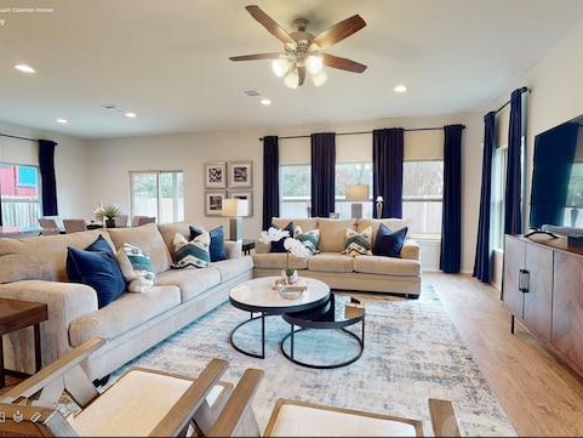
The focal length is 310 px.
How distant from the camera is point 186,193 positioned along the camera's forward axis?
6.76 m

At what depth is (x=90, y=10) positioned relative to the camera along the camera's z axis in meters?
2.42

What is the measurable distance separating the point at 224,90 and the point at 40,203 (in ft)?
16.4

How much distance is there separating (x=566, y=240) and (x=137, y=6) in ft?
12.1

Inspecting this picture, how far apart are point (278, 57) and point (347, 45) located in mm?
716

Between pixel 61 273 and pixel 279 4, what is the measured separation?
258 centimetres

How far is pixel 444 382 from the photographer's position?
6.19ft

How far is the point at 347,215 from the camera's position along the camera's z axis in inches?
222

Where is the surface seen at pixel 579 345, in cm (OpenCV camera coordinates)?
(164, 71, 163)

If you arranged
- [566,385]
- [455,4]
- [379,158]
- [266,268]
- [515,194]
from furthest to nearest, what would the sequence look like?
[379,158]
[266,268]
[515,194]
[455,4]
[566,385]

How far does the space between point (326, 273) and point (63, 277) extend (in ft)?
8.71

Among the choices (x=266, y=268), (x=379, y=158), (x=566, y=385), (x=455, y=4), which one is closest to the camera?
(x=566, y=385)

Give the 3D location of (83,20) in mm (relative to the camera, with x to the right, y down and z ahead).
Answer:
(-1606, -1547, 2550)

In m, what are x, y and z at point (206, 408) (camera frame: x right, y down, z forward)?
(-0.26, 0.60, 1.00)

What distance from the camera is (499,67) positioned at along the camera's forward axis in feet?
10.3

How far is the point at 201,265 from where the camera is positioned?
3.43 m

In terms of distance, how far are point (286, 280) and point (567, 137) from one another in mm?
2369

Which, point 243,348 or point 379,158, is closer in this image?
point 243,348

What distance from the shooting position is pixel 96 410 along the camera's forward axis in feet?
3.00

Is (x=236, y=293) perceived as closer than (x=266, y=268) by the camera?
Yes

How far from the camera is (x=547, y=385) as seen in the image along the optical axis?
5.39ft

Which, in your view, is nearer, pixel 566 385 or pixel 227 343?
pixel 566 385

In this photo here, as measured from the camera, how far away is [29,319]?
6.25ft
